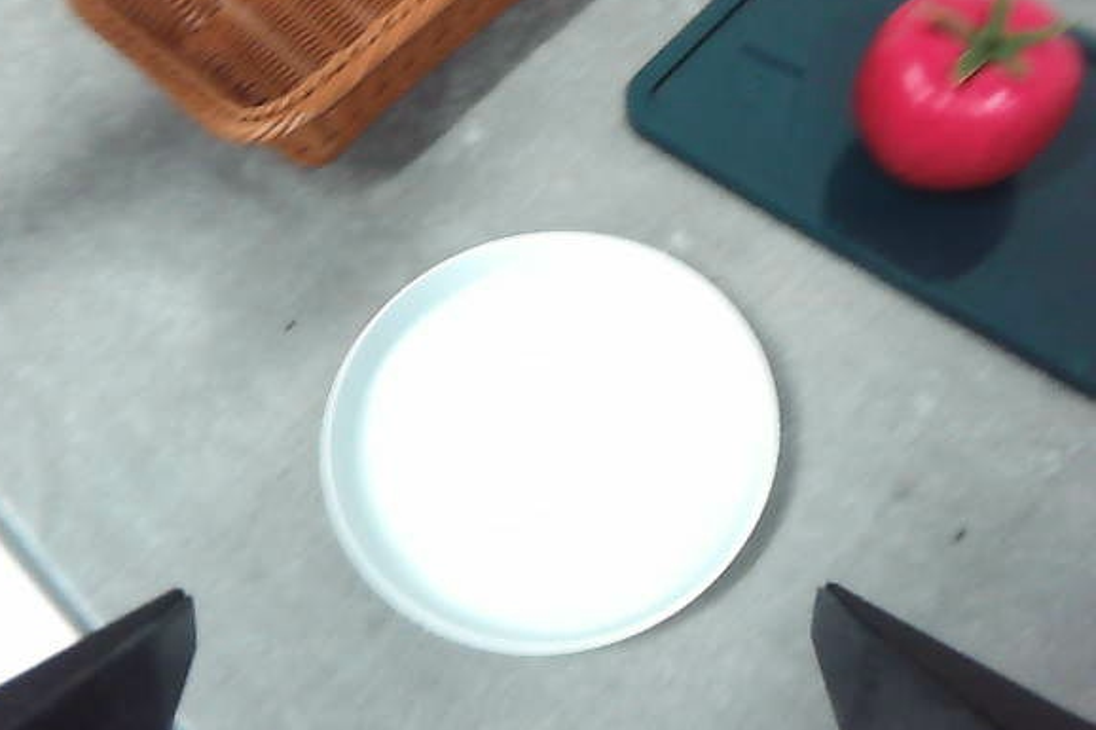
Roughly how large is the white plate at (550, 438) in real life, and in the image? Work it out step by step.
True size ~ 18.5 cm
Edges: (323, 443), (778, 443)
Size in pixels = 778 - 323 = 455 px
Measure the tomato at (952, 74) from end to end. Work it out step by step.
True size ~ 7.7 cm
Edges: (893, 15), (1032, 154)
Size in pixels = sqrt((1032 - 893)**2 + (154 - 15)**2) = 197 px
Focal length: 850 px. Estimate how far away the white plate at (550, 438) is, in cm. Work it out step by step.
Depth = focal length * true size / size in pixels = 850 * 18.5 / 455 = 34.6 cm
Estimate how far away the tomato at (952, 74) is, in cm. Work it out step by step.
Depth = focal length * true size / size in pixels = 850 * 7.7 / 197 = 33.2 cm
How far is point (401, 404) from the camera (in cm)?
37.7
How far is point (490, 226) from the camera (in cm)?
41.3
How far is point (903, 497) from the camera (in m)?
0.328
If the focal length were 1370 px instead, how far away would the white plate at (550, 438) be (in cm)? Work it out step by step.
Depth = focal length * true size / size in pixels = 1370 * 18.5 / 455 = 55.7 cm
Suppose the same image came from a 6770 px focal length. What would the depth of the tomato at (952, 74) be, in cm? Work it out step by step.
Depth = focal length * true size / size in pixels = 6770 * 7.7 / 197 = 264.6 cm
